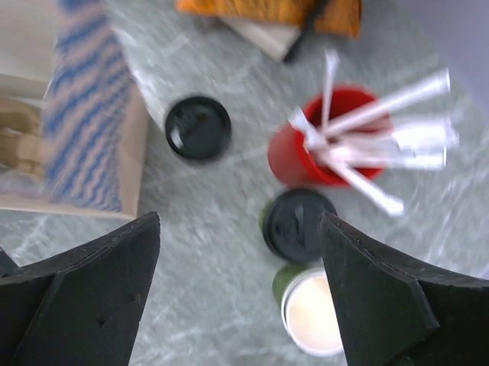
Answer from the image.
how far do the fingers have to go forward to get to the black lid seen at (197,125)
Around 0.250 meters
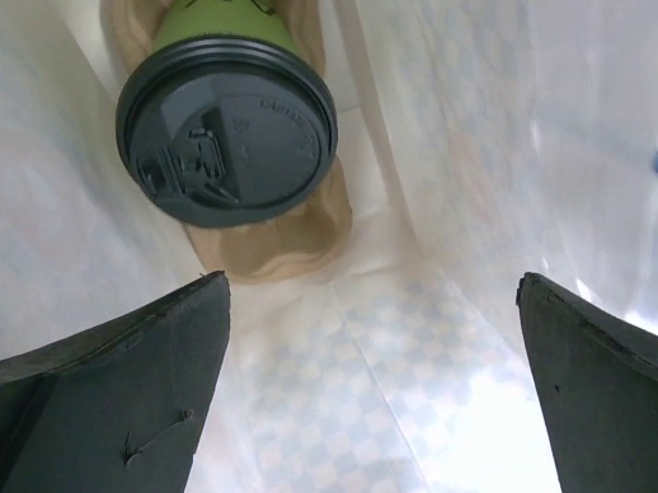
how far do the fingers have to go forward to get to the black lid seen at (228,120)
Around 0.072 meters
